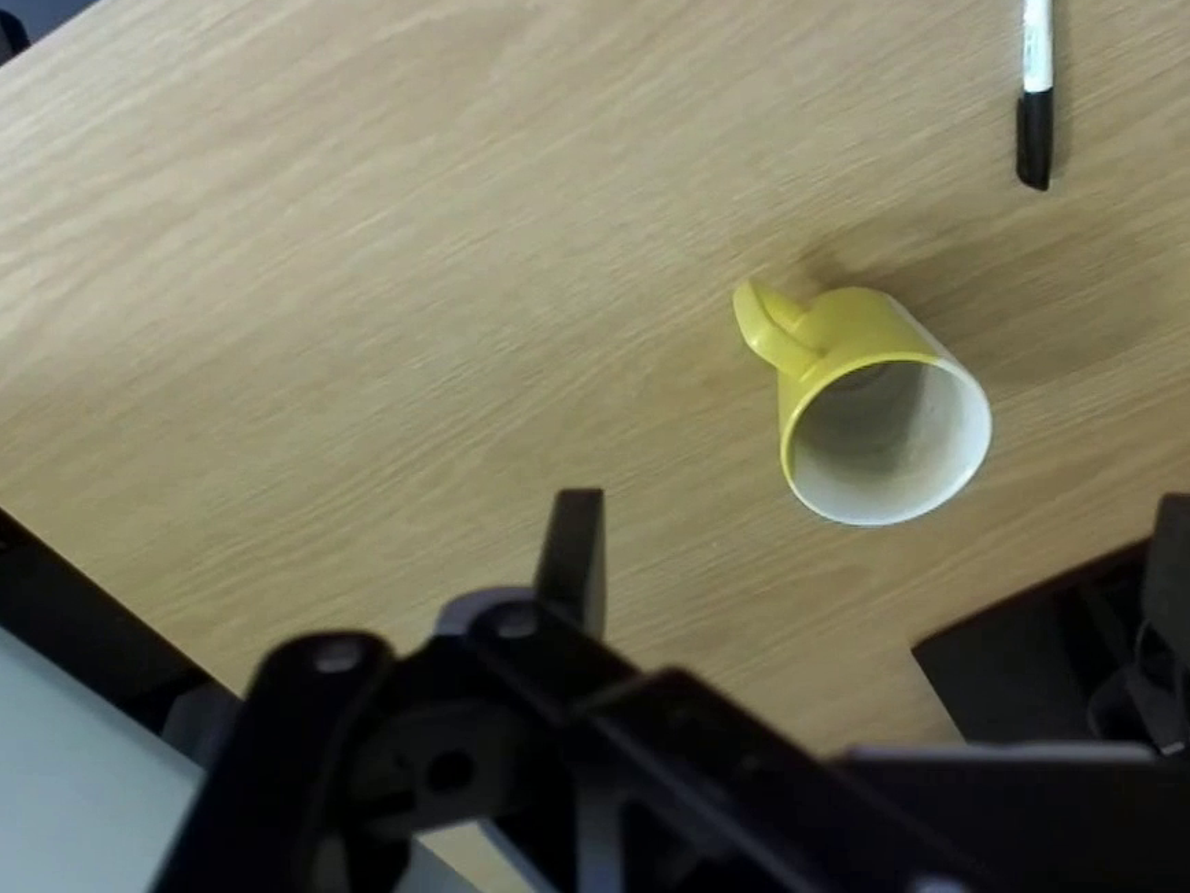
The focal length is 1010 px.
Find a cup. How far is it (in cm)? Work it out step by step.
Pixel: (834, 331)
Opposite edges: (839, 288), (910, 519)
Size in pixels = √((910 − 839)² + (519 − 288)²) = 242 px
Actual size ≈ 12.2 cm
Depth = focal length × actual size ÷ size in pixels = 1010 × 12.2 ÷ 242 = 50.9 cm
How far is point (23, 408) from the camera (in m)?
0.538
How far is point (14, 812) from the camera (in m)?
0.767
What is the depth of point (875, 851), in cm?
7.3
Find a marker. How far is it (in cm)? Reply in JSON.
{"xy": [1034, 43], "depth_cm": 47.4}
